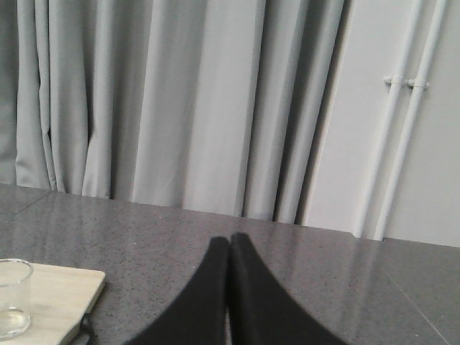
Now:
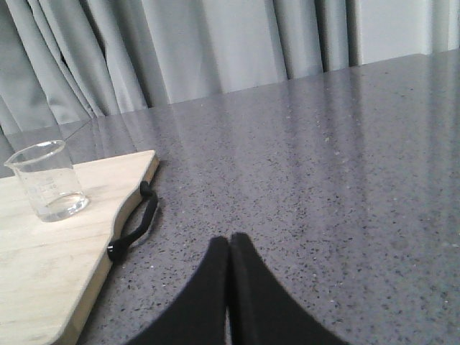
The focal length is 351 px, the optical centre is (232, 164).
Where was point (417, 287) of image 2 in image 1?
out of view
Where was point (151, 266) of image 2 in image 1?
out of view
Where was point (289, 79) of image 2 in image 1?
[242, 217]
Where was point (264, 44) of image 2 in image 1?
[231, 182]
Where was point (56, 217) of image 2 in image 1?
out of view
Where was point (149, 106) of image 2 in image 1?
[111, 198]
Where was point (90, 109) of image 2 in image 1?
[54, 182]
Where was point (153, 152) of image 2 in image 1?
[103, 274]
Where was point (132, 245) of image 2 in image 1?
out of view
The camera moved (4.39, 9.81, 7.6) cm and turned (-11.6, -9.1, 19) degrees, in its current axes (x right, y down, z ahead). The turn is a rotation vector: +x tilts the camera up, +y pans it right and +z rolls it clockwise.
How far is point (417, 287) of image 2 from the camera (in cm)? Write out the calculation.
In image 1: out of view, so can't triangulate
Estimated depth ≈ 19.6 cm
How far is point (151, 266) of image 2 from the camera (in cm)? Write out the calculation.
In image 1: out of view, so can't triangulate
Estimated depth ≈ 26.0 cm
